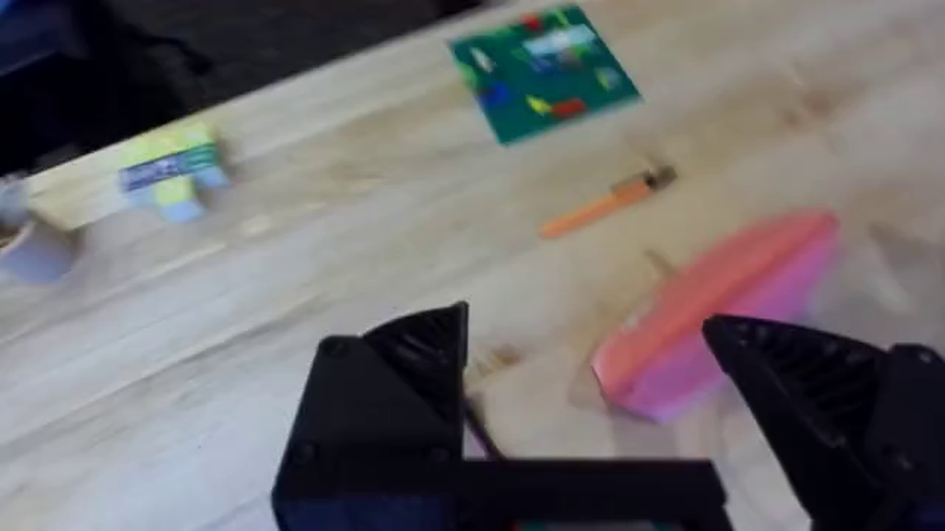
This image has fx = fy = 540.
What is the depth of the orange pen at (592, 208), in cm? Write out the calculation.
Physical span ≈ 14.1 cm
Edges: (540, 231), (673, 173)
Span in pixels = √((673 - 540)² + (231 - 173)²) = 145 px
Distance = focal length × physical span / span in pixels = 540 × 14.1 / 145 = 52.5 cm
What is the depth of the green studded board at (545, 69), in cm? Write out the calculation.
Physical span ≈ 14.9 cm
Edges: (476, 93), (608, 48)
Span in pixels = √((608 - 476)² + (93 - 48)²) = 139 px
Distance = focal length × physical span / span in pixels = 540 × 14.9 / 139 = 57.9 cm
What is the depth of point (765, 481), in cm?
40.8
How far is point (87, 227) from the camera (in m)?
0.520
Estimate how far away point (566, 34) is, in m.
0.579
